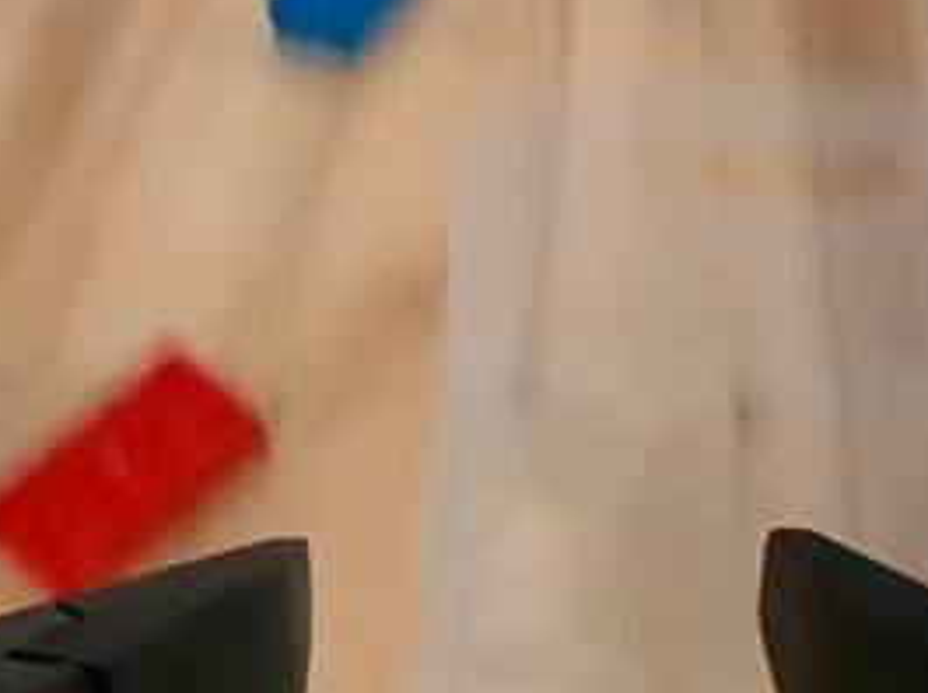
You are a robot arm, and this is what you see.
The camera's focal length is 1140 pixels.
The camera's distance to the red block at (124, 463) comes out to 263 mm.
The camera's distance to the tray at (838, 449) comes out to 279 mm.
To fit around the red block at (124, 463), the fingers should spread 34 mm.
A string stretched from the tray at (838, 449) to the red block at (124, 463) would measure 172 mm.
